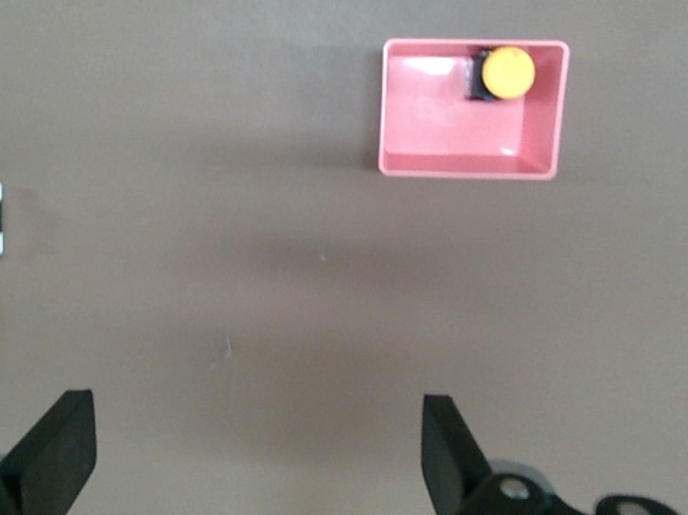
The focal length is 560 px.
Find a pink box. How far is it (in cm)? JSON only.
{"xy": [436, 131], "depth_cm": 51.6}
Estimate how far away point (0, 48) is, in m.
0.530
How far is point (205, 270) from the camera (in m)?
0.562
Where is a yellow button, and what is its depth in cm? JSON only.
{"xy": [506, 67], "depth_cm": 44.8}
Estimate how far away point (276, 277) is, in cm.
55.9
